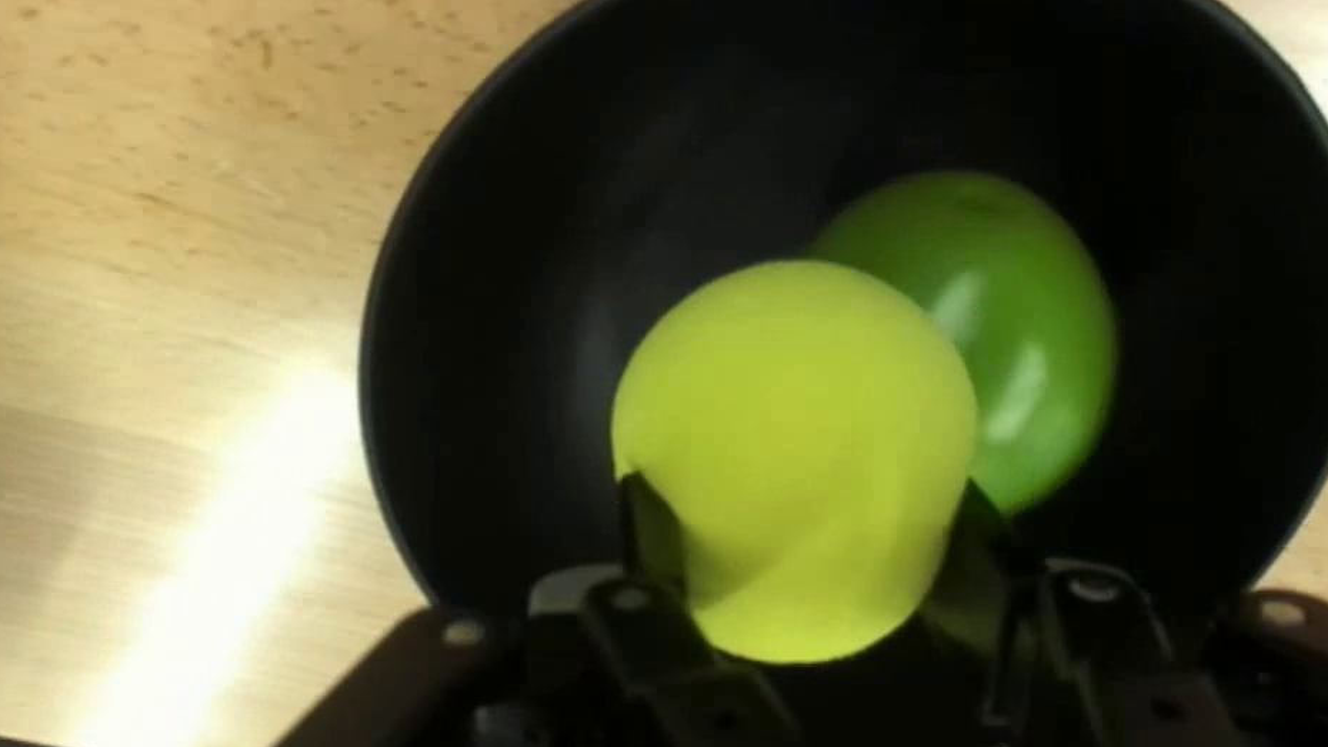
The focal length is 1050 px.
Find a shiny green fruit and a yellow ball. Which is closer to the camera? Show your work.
Shiny green fruit: pixel (1040, 329), depth ≈ 18.1 cm
Yellow ball: pixel (796, 413), depth ≈ 14.9 cm
Compare the depths: 14.9 < 18.1
Closer: yellow ball
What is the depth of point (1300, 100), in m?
0.166
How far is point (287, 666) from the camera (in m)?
0.300
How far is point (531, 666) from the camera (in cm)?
12.0
